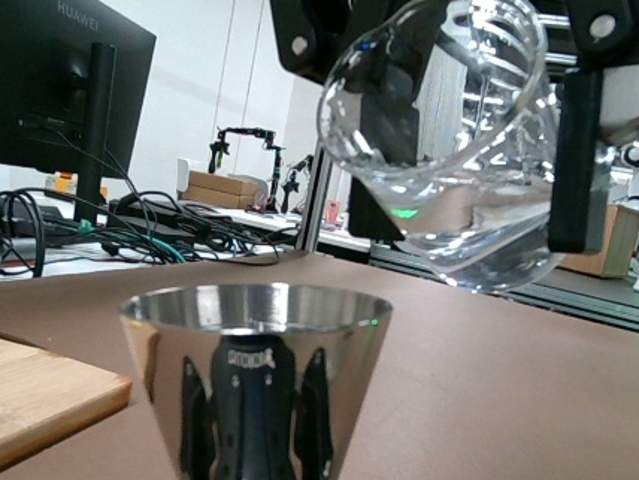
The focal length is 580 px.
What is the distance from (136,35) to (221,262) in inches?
21.14

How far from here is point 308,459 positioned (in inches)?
3.50

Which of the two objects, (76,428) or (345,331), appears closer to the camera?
(345,331)

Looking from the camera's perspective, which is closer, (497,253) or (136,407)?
(497,253)

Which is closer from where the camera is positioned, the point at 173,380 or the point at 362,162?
the point at 173,380

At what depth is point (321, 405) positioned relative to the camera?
0.287ft

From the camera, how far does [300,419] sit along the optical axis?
86 millimetres

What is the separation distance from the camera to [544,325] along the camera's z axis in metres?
1.049

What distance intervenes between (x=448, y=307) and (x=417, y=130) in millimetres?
846

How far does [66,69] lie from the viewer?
1.029 meters

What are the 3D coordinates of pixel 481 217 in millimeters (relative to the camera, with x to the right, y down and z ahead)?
(64, -9, 232)

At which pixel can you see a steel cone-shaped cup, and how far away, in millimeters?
[257,371], 82 millimeters

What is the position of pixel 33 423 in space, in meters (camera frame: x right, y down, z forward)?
(-0.154, 0.099, 0.301)

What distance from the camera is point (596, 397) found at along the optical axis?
630 mm

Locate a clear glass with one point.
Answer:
[456,132]

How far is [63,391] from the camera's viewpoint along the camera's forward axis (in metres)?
0.347

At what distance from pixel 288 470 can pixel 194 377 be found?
2.1cm

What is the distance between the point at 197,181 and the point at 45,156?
5.696ft

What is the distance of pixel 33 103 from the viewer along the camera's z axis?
0.973 meters
